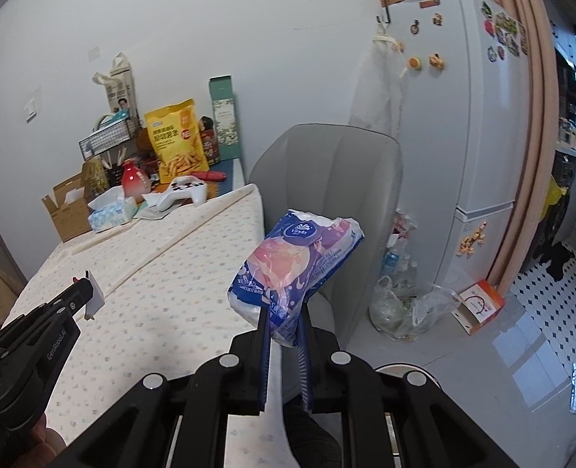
The camera is separated from the fridge at 479,132 by 585 millimetres.
The camera is separated from the orange box at 477,307 by 921 millimetres.
The camera is separated from the grey chair at 329,197 by 634 millimetres.
The camera is separated from the wrapper at 96,297 by 161 millimetres.
